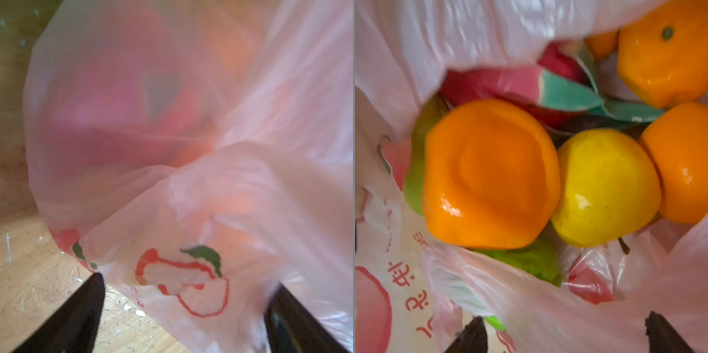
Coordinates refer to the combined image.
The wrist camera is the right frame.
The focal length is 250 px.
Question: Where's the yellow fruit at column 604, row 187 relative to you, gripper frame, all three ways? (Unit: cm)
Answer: 2.2 centimetres right, then 2.7 centimetres up, then 5.9 centimetres forward

